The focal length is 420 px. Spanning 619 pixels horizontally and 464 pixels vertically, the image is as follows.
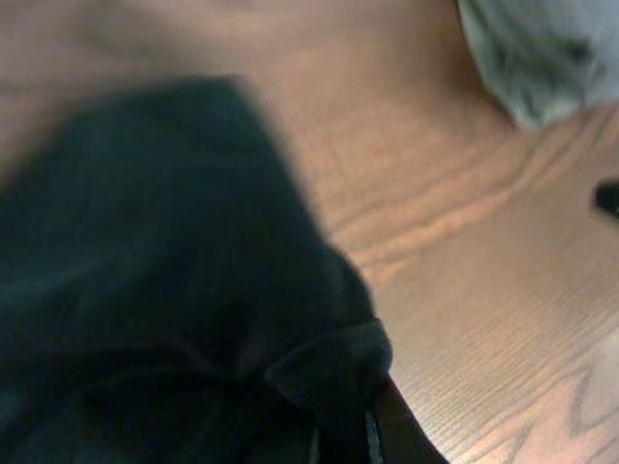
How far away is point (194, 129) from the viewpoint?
11.78 inches

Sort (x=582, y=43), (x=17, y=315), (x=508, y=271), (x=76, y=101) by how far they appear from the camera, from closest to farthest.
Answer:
1. (x=17, y=315)
2. (x=76, y=101)
3. (x=582, y=43)
4. (x=508, y=271)

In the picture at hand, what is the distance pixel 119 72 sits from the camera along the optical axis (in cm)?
29.9

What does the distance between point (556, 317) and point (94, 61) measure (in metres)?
0.433

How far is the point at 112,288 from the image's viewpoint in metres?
0.266

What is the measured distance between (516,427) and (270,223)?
27.7 cm

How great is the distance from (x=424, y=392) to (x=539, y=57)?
29.5cm

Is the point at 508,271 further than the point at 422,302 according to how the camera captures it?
Yes

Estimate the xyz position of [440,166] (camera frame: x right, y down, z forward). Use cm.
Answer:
(11.5, -5.7, 35.9)

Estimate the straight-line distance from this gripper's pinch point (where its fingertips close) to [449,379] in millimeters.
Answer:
281

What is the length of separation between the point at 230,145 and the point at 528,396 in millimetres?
330

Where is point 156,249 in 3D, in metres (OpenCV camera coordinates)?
(-0.097, 0.011, 0.277)

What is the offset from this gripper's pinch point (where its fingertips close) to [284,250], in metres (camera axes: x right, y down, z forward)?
(-0.024, -0.021, 0.201)

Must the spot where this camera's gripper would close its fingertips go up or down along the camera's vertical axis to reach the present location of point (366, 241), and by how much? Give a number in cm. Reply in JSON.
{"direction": "up", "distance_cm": 2.6}

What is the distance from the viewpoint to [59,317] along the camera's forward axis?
25.6 centimetres

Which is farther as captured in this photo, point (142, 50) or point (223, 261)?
point (142, 50)

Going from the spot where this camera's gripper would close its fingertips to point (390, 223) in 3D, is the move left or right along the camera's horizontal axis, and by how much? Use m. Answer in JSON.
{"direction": "right", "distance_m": 0.059}

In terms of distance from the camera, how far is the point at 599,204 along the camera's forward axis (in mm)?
194

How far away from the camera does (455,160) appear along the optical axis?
1.195ft

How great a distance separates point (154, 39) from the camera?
307mm

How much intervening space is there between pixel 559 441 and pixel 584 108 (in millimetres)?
331

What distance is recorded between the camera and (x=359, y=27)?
353 millimetres

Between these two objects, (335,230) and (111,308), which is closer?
(111,308)

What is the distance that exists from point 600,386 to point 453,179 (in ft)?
0.818

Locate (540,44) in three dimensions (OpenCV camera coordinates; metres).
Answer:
(0.188, -0.153, 0.324)

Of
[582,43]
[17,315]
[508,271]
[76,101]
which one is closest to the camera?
[17,315]

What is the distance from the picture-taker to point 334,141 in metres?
0.335
